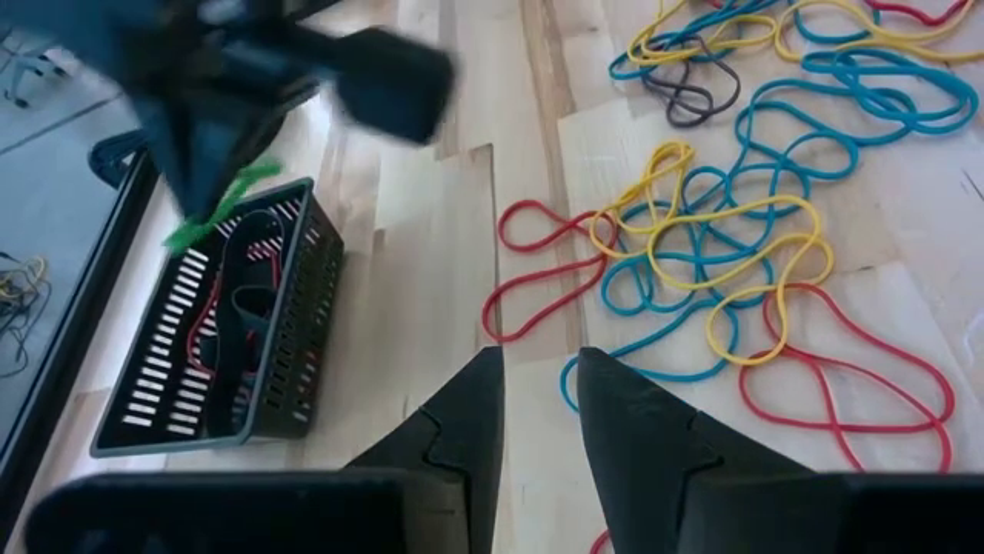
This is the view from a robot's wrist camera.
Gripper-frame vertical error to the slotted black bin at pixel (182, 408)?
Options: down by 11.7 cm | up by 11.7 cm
down by 11.7 cm
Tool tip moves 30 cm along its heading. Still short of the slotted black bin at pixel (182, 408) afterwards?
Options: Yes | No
No
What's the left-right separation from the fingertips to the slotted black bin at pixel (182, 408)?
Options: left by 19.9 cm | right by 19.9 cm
left by 19.9 cm
